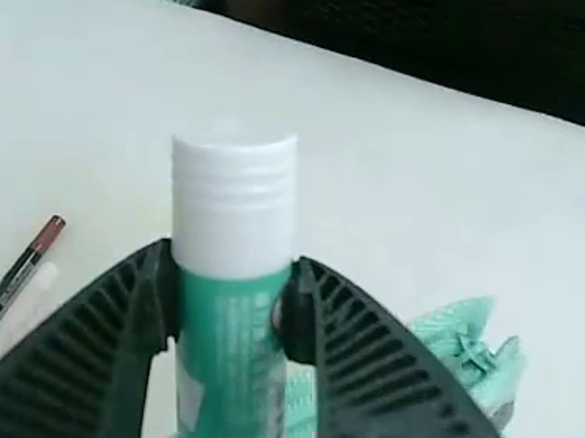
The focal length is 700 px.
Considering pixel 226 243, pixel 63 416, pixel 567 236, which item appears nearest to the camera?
pixel 63 416

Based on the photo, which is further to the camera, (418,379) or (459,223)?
(459,223)

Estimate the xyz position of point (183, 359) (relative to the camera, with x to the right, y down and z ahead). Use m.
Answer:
(-0.022, 0.028, 0.142)

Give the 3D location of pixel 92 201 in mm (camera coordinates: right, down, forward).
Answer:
(-117, -10, 406)

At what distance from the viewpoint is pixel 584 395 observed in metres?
0.359

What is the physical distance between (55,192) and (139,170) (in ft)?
0.166

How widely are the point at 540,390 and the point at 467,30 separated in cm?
36.6

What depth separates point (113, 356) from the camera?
104 mm

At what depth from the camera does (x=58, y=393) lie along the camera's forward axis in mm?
95

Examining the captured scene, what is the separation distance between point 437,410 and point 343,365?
1.5 centimetres

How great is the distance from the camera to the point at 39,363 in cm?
10.1

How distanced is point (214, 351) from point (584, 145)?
35.7cm

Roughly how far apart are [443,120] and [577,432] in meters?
0.188

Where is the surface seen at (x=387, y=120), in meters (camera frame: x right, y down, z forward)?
(0.059, -0.061, 0.438)

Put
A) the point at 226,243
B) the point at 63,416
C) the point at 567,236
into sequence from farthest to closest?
1. the point at 567,236
2. the point at 226,243
3. the point at 63,416

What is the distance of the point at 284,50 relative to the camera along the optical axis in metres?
0.464

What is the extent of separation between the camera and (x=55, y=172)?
1.362 feet

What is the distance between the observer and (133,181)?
1.354 feet

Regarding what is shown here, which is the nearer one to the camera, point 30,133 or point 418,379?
point 418,379

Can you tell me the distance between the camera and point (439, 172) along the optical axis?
0.420 metres

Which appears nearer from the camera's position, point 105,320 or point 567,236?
point 105,320

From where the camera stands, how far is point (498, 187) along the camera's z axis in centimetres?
41.6
